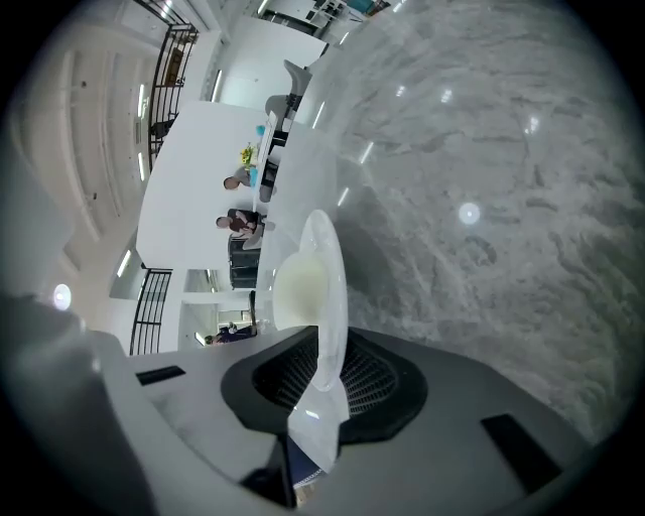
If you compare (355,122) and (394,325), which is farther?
(355,122)

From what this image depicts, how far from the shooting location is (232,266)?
10.421 ft

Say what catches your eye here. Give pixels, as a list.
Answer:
- plate (311,272)

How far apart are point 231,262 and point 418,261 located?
3.695 meters

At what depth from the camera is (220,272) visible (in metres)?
3.862

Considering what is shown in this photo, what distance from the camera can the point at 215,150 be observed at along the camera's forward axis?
76.33 inches

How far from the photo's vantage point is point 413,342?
71mm

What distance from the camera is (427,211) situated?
0.069m

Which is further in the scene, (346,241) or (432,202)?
(346,241)

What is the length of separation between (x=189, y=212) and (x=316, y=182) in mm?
3676

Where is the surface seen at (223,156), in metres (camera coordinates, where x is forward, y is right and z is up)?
(2.056, -1.721, 1.656)

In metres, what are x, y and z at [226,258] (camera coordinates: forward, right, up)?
(3.561, -2.544, -0.122)

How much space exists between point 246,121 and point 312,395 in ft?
10.146

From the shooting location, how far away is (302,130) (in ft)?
0.796

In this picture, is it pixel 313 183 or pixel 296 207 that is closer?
pixel 313 183

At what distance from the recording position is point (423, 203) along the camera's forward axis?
0.232 ft

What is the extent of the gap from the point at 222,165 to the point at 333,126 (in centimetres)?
302.2

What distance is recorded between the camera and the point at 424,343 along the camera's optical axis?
64 millimetres
